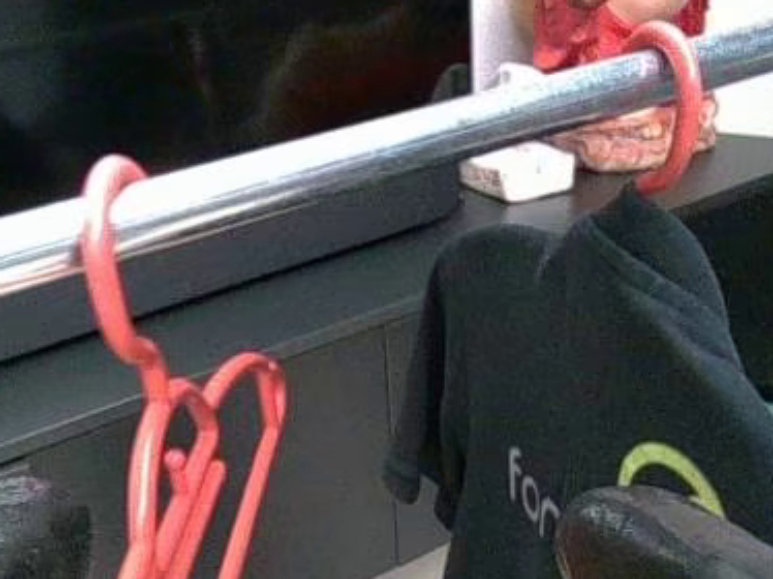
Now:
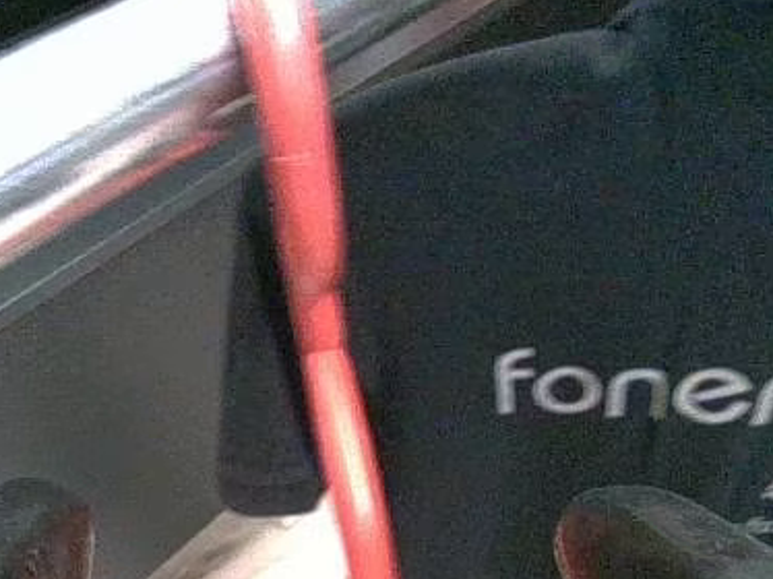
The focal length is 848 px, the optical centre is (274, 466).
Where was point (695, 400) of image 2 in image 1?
hidden
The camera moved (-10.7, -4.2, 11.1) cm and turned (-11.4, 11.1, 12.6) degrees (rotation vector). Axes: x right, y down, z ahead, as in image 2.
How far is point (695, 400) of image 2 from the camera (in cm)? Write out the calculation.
Match in image 1: hidden, so can't triangulate
Depth: about 32.0 cm
